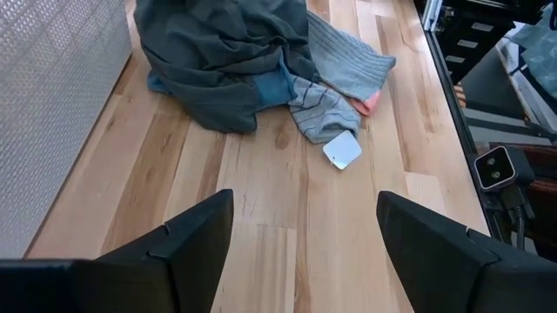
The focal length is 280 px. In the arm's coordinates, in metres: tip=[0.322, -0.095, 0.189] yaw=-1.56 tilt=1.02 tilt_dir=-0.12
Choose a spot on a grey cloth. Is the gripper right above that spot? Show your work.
Grey cloth: at (324, 114)
Going straight down, the gripper lands at: (250, 301)
Error right in the picture: about 0.074 m
Error up in the picture: about 0.212 m
Picture right, in the arm's axes = (cos(yaw), sin(yaw)) = (cos(-1.56), sin(-1.56)) = (0.011, -1.000)
Picture up, in the arm's axes = (-sin(yaw), cos(yaw)) = (1.000, 0.011)
Move = error right * picture right + error up * picture up = 0.074 * (0.011, -1.000) + 0.212 * (1.000, 0.011) = (0.213, -0.072) m
Goal = tip + move = (0.322, -0.095) + (0.213, -0.072) = (0.535, -0.167) m
Distance to move = sqrt(0.213^2 + (-0.072)^2) = 0.225 m
Lined up (within 0.02 m)? 0.225 >= 0.02, so no
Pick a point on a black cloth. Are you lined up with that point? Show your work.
Black cloth: at (213, 40)
Going straight down, the gripper lands at: (250, 301)
Error right in the picture: about -0.068 m
Error up in the picture: about 0.236 m
Picture right, in the arm's axes = (cos(yaw), sin(yaw)) = (cos(-1.56), sin(-1.56)) = (0.011, -1.000)
Picture up, in the arm's axes = (-sin(yaw), cos(yaw)) = (1.000, 0.011)
Move = error right * picture right + error up * picture up = -0.068 * (0.011, -1.000) + 0.236 * (1.000, 0.011) = (0.235, 0.071) m
Goal = tip + move = (0.322, -0.095) + (0.235, 0.071) = (0.557, -0.024) m
Distance to move = sqrt(0.235^2 + 0.071^2) = 0.245 m
Lined up (within 0.02 m)? 0.245 >= 0.02, so no
